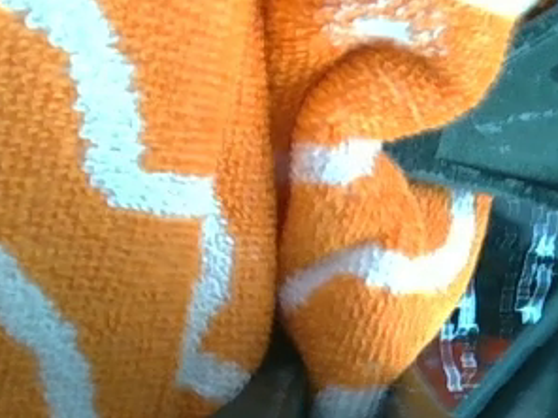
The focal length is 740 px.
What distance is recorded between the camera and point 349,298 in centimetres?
11.0

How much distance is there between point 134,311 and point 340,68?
0.04m

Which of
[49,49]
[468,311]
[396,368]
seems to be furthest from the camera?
[468,311]

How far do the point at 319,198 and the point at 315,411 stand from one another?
0.122ft

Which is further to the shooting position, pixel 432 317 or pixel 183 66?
pixel 432 317

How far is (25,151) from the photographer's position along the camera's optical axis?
8.9 cm

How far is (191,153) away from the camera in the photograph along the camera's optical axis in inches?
4.06

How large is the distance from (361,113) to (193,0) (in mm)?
28

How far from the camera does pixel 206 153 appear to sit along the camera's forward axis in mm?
105

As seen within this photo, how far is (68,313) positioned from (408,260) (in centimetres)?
4.9

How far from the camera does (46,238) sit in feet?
0.31

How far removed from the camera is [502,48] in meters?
0.11

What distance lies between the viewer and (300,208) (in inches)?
4.43

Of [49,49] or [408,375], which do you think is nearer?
[49,49]

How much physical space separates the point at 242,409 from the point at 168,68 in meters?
0.05

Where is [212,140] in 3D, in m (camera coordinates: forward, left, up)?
(0.105, 0.009, 0.009)

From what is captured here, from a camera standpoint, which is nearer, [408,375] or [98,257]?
[98,257]

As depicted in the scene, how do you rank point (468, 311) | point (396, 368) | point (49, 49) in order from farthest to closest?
point (468, 311) > point (396, 368) > point (49, 49)

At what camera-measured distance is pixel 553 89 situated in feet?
0.43

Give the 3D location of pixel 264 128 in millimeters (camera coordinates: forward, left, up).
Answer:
(112, 2, 12)

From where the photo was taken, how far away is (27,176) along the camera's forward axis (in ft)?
0.29

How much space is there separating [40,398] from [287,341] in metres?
0.05

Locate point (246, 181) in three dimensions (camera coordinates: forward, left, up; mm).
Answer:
(111, 5, 4)
